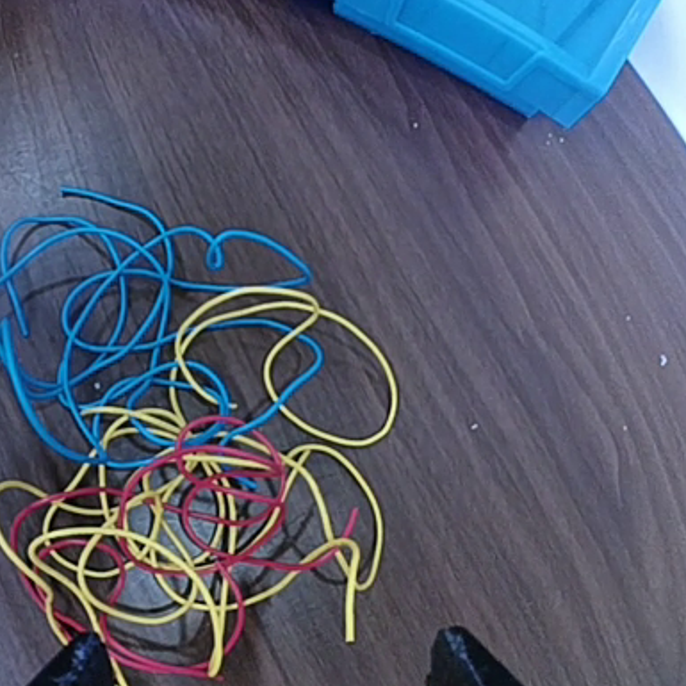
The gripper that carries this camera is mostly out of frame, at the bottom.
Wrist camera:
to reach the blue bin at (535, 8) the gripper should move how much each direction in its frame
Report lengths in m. Right by 0.186 meters, up by 0.160 meters and forward by 0.347 meters
